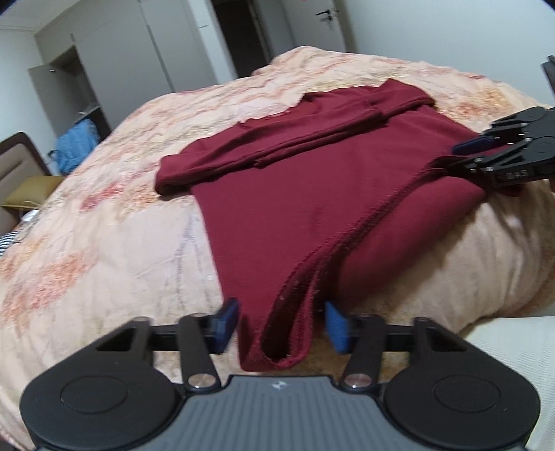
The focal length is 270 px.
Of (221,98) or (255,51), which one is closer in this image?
(221,98)

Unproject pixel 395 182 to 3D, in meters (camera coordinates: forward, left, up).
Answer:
(0.238, -0.114, 0.043)

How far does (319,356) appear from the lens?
0.172 meters

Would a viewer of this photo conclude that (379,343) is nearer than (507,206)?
Yes

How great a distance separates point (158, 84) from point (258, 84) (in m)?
2.001

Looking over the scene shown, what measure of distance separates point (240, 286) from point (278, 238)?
5.4 centimetres

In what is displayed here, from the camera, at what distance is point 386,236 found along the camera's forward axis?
18.0cm

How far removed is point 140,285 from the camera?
233 millimetres

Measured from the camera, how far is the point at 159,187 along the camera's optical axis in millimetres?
370

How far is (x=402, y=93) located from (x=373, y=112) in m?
0.130

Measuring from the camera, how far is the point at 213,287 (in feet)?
0.705

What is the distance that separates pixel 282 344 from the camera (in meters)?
0.144

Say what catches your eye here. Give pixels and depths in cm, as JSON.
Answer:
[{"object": "dark red shirt", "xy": [313, 191], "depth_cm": 26.5}]

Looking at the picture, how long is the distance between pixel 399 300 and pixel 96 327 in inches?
11.09

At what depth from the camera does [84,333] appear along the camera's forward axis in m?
0.206

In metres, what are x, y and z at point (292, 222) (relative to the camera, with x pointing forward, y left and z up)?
(0.239, -0.013, 0.002)

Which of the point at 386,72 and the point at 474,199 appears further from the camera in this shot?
the point at 386,72

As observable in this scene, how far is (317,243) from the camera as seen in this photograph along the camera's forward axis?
214 mm
